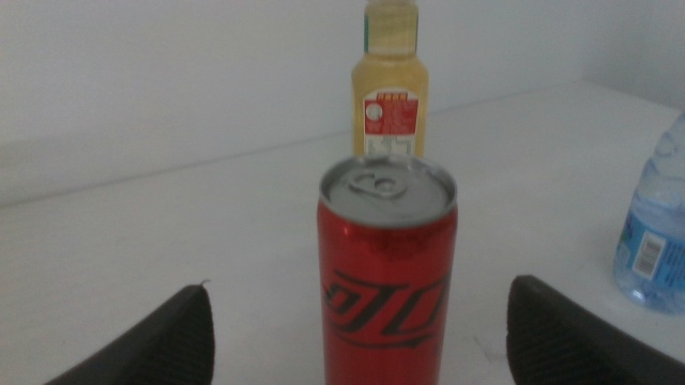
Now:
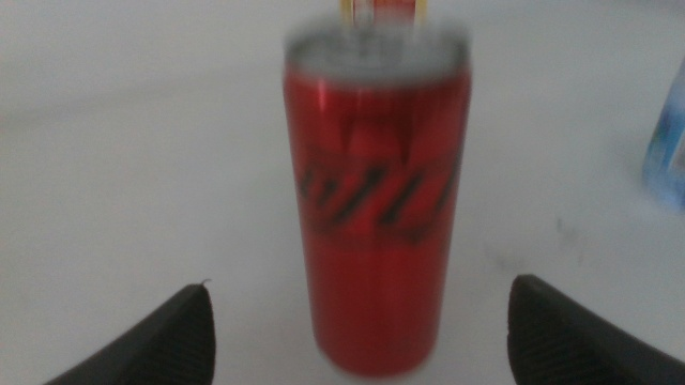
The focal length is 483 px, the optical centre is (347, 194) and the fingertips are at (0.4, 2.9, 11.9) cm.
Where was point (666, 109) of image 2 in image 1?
[630, 211]
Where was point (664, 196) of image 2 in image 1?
[631, 290]
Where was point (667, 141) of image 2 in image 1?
[630, 244]
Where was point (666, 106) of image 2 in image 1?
[630, 208]
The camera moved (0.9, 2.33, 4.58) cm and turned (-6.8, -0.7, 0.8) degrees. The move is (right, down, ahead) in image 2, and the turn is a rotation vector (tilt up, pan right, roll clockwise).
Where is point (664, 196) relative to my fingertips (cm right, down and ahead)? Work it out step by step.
Same point in image 1: (631, 290)
Lens distortion: small
Without the rotation = (631, 290) rotated by (6.8, 0.7, -0.8) degrees = (635, 228)
Parallax in y = 228 − 196 = 32 px
Pixels from centre = 228 − 194 = 34 px
Depth = (focal length × move down − pixels from centre × move ahead) / parallax = (483 × 2.33 − 34 × 4.58) / 32 = (1125.39 − 155.72) / 32 = 969.67 / 32 = 30.3 cm
Right of the camera ≈ 19.7 cm
Down from the camera ≈ 0.1 cm
Offset = (right, down, depth) − fingertips = (19.7, 0.1, 30.3) − (0.4, 2.9, 11.9) = (19.3, -2.8, 18.4) cm
Between the fingers? no
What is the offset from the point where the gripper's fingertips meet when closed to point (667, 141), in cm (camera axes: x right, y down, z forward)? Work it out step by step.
Same point in image 1: (630, 244)
Lens distortion: small
Without the rotation = (630, 244) rotated by (6.8, 0.7, -0.8) degrees = (637, 183)
Parallax in y = 183 − 141 = 42 px
Pixels from centre = 183 − 194 = -11 px
Depth = (focal length × move down − pixels from centre × move ahead) / parallax = (483 × 2.33 − (-11) × 4.58) / 42 = (1125.39 − (-50.38)) / 42 = 1175.77 / 42 = 28.0 cm
Right of the camera = (x − centre x) × depth / focal length = (667 − 347) × 28.0 / 483 = 18.6 cm
Down from the camera = (y − centre y) × depth / focal length = (141 − 194) × 28.0 / 483 = -3.1 cm
Offset = (right, down, depth) − fingertips = (18.6, -3.1, 28.0) − (0.4, 2.9, 11.9) = (18.2, -6.0, 16.1) cm
Between the fingers? no
